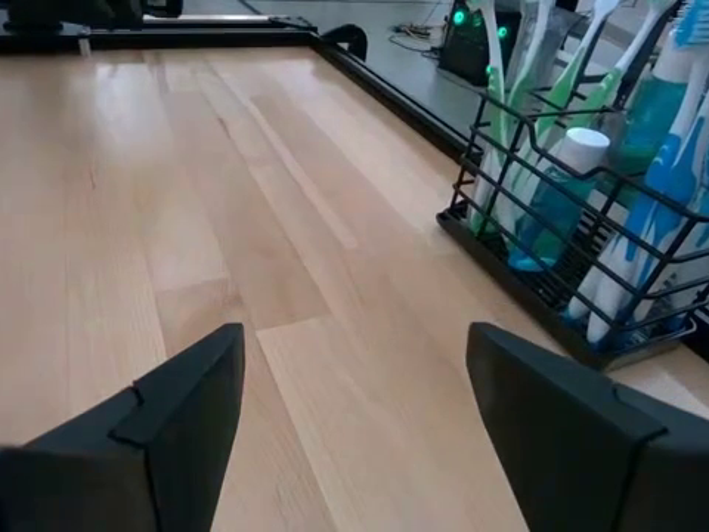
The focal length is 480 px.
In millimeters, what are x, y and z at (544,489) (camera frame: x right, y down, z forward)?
(31, 37, 81)

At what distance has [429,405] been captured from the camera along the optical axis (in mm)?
240

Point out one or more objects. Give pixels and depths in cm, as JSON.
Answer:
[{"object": "station", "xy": [600, 192], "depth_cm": 27.7}]

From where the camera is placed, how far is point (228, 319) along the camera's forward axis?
0.867 feet

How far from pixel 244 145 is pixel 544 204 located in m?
0.264

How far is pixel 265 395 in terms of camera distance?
0.230 metres

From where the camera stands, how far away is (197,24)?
0.670 metres

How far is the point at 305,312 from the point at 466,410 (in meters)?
0.101

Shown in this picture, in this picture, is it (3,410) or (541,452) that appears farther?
(3,410)

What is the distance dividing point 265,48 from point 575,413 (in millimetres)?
714

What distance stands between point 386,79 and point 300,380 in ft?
1.474

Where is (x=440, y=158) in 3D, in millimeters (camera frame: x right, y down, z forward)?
(81, -102, 461)

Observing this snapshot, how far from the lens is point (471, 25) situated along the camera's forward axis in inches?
133.36

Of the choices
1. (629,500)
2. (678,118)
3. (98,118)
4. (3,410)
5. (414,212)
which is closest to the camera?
(629,500)

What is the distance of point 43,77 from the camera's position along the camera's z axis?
49.5 cm

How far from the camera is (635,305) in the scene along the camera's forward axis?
0.808 ft

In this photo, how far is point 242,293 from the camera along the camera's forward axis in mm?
282

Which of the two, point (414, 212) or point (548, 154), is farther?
point (414, 212)
